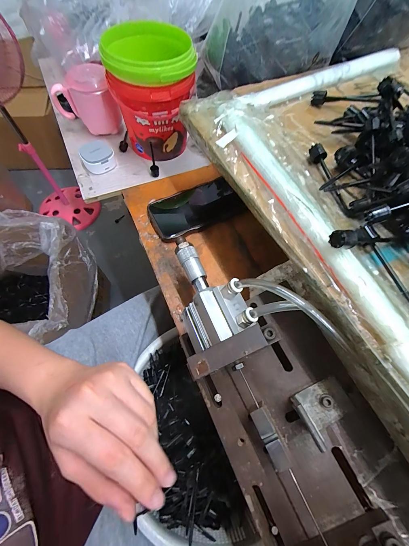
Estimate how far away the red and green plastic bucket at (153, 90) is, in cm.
39.9
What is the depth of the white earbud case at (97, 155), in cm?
42.1
